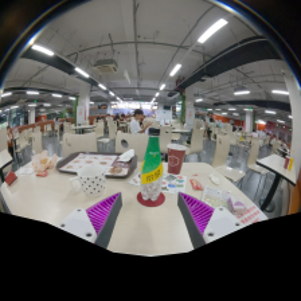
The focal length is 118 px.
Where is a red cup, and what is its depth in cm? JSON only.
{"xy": [175, 161], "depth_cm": 49.8}
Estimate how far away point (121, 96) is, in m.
7.127
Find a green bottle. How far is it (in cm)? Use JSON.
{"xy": [152, 167], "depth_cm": 28.8}
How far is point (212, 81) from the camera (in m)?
4.633
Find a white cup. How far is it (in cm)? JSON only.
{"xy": [91, 177], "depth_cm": 29.5}
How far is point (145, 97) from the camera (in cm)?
724.1
